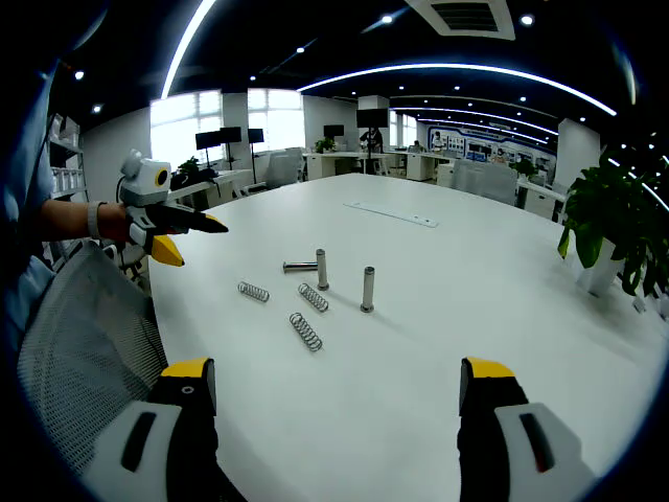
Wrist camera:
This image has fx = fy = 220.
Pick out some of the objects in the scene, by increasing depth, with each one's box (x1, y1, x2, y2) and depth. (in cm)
- metal spring: [290, 313, 323, 352], 22.0 cm
- white desk: [151, 175, 667, 502], 26.4 cm
- metal pin: [361, 267, 375, 313], 26.8 cm
- metal spring: [298, 283, 328, 313], 30.1 cm
- metal spring: [237, 281, 270, 302], 30.1 cm
- metal pin: [316, 249, 329, 291], 31.0 cm
- metal pin: [282, 261, 318, 273], 35.6 cm
- white desk: [167, 169, 251, 201], 201.0 cm
- black monitor: [356, 109, 389, 129], 301.8 cm
- black monitor: [195, 131, 223, 151], 331.8 cm
- black monitor: [220, 127, 241, 143], 371.7 cm
- white desk: [304, 152, 387, 181], 377.6 cm
- black monitor: [248, 129, 264, 143], 393.9 cm
- green potted plant: [315, 137, 336, 154], 395.6 cm
- white desk: [392, 152, 452, 181], 454.2 cm
- black monitor: [324, 124, 344, 139], 521.0 cm

